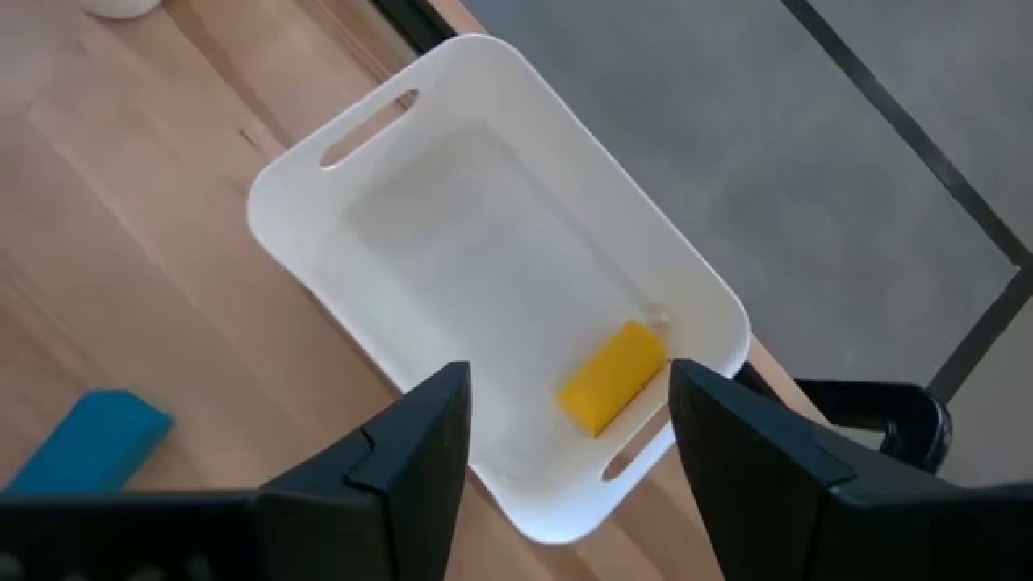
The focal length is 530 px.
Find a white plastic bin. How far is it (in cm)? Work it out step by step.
Pixel: (478, 242)
Opposite edges: (393, 380), (623, 173)
Size in pixels = sqrt((623 - 393)^2 + (380 - 173)^2) = 309 px
Actual size ≈ 15.9 cm
Distance from the camera = focal length * actual size / size in pixels = 530 * 15.9 / 309 = 27.3 cm
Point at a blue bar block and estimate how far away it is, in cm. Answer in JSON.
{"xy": [99, 446], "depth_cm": 22.3}
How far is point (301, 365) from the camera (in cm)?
27.1
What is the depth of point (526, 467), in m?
0.287
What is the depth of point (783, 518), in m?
0.067
